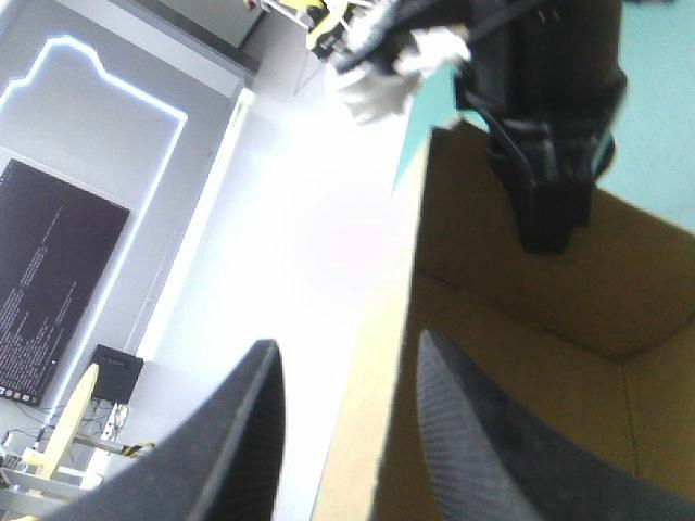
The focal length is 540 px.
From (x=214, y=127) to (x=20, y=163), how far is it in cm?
164.5

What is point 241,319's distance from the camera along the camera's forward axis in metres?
3.38

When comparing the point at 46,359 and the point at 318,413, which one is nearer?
the point at 318,413

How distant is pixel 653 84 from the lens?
1.352ft

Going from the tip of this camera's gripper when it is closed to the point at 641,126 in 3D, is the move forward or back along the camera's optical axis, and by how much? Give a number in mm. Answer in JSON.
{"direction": "forward", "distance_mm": 285}

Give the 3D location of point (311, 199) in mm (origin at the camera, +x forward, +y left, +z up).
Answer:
(3347, 201, 217)

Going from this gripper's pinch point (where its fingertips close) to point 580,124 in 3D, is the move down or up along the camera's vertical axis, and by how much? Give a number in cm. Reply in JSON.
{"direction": "up", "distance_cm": 8.0}

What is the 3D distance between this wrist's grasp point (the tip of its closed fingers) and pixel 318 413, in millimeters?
2259

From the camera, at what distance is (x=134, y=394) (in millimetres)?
4557

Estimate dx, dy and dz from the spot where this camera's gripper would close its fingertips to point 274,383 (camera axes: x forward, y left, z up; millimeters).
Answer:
(-17, 15, 3)

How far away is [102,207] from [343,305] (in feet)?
10.63

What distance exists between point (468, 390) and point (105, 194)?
506.2 centimetres

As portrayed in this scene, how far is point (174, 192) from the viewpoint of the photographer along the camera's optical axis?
4.96m

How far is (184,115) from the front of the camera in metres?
4.96

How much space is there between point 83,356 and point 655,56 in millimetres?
5097

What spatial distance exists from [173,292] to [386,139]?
2944 millimetres

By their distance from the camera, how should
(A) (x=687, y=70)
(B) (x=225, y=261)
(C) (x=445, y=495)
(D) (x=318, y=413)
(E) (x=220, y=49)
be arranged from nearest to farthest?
(C) (x=445, y=495)
(A) (x=687, y=70)
(D) (x=318, y=413)
(B) (x=225, y=261)
(E) (x=220, y=49)

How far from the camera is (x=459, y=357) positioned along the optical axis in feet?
0.34

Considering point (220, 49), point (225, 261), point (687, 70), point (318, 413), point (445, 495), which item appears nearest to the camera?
point (445, 495)

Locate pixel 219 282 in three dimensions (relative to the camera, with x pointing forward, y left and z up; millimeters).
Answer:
(4058, 932, -371)

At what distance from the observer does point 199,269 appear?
15.300 feet

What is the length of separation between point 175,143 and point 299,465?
3530 mm

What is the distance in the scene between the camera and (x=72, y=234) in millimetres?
4746

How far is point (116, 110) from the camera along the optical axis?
469.7 centimetres

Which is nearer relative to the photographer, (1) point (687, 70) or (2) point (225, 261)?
(1) point (687, 70)

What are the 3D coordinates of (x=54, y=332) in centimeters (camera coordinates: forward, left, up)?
(471.6, 250.7, -86.2)

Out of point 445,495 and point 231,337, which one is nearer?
point 445,495
